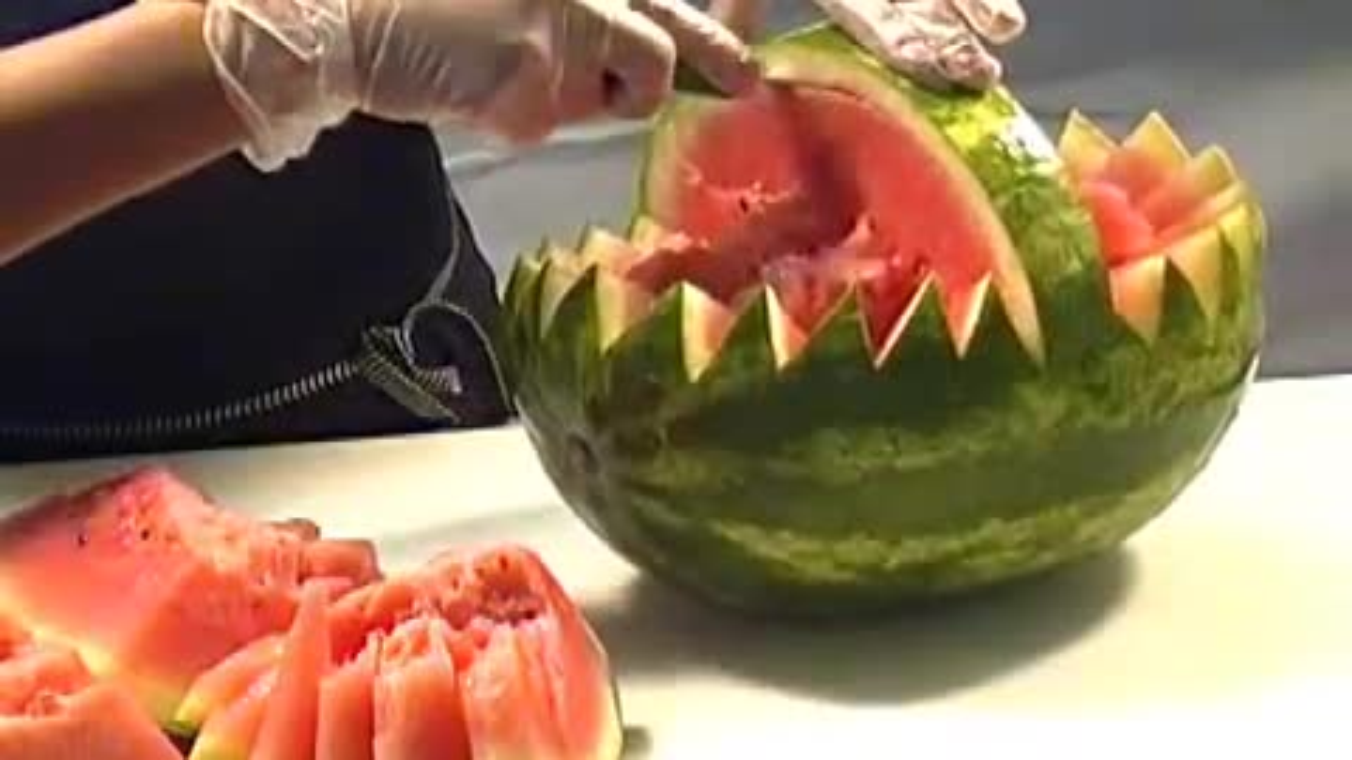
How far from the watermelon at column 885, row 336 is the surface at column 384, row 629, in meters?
about 0.25 m
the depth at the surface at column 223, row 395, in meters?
about 2.62 m
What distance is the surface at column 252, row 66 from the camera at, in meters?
about 2.20 m
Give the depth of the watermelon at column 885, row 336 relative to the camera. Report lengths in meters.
about 2.10 m
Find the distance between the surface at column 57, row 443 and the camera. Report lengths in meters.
about 2.59 m
